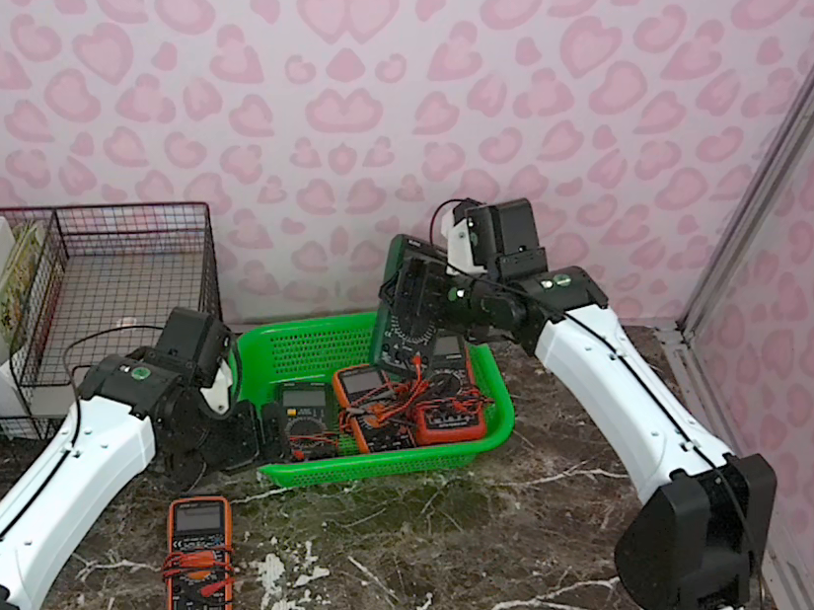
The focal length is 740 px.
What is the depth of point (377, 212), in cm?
110.2
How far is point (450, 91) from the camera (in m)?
0.968
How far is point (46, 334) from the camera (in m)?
1.007
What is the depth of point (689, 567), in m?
0.556
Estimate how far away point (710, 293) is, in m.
1.197
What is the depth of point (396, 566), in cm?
96.2
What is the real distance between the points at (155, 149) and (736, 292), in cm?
91.8
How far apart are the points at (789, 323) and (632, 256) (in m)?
0.237
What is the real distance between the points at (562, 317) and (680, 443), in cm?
14.7
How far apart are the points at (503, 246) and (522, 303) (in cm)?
7.5
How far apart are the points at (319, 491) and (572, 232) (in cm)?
55.6
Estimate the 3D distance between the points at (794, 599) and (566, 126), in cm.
68.6
